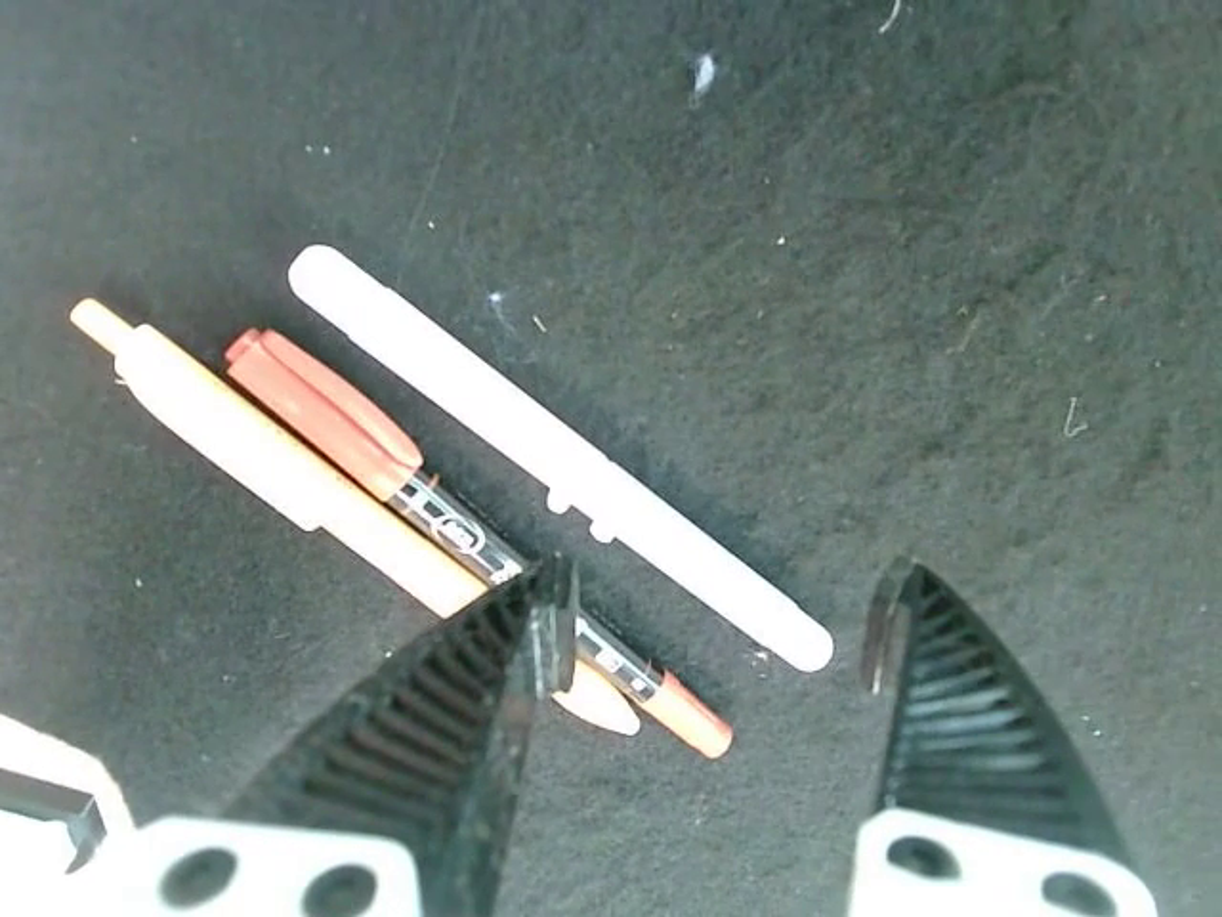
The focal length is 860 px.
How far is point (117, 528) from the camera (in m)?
0.18
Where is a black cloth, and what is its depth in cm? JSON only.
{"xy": [955, 230], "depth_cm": 18.7}
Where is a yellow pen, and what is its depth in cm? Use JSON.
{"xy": [251, 430], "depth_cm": 16.8}
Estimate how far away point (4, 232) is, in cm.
15.9
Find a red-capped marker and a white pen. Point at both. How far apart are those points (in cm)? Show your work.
Red-capped marker: at (335, 402), depth ≈ 17.0 cm
White pen: at (556, 461), depth ≈ 18.8 cm
Offset across the image ≈ 4.3 cm
Depth offset = 18.8 - 17.0 = 1.8 cm
Distance = sqrt(offset across the image^2 + depth offset^2) = sqrt(4.3^2 + 1.8^2) = 4.7 cm
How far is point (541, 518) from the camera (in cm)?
19.3
